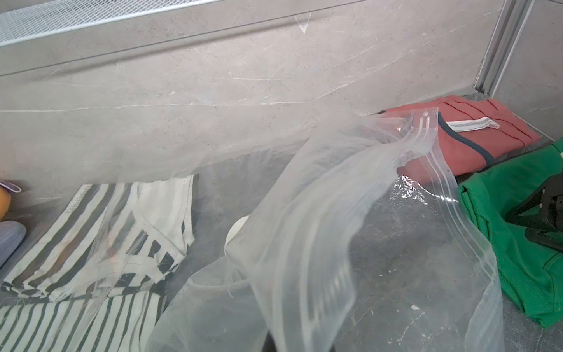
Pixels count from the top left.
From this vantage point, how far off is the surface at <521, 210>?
31.6 cm
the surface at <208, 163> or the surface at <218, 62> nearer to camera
the surface at <218, 62>
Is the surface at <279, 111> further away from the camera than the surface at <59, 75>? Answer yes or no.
yes
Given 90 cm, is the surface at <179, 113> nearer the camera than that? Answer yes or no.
yes
